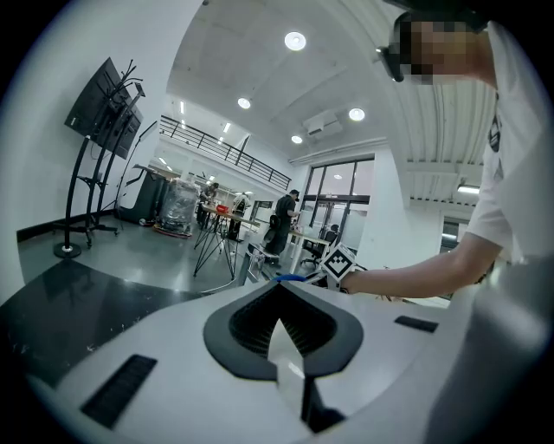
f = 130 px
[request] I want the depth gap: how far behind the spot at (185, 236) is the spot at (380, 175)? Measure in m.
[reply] 1.61
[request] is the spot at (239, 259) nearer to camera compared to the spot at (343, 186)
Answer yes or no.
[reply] yes
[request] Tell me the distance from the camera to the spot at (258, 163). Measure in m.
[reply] 6.44
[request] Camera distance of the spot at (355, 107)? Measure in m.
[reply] 3.41
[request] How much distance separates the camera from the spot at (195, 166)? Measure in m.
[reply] 5.09
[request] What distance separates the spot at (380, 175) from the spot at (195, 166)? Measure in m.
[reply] 7.48
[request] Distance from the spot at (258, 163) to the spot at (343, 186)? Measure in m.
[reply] 4.30
